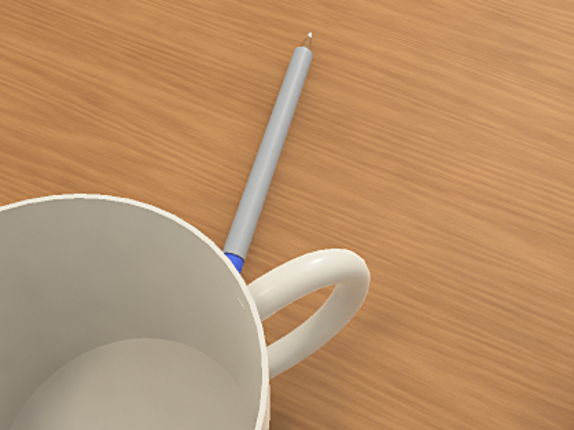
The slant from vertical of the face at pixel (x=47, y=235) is 3 deg.
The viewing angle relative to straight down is 32 deg.
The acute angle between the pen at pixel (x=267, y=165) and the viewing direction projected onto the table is 18 deg.
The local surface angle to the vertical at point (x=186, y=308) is 6 deg.
